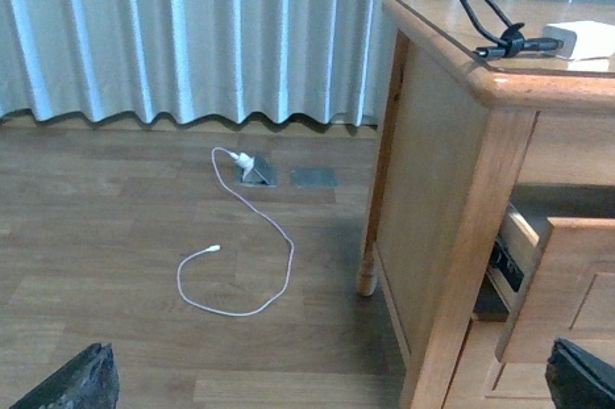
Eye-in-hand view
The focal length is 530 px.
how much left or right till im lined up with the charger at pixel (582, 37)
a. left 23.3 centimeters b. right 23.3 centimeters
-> b.
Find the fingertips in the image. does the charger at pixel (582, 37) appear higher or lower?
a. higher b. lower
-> a.
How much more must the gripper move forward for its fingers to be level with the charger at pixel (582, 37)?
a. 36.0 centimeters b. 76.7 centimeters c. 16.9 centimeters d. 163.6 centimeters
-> a.
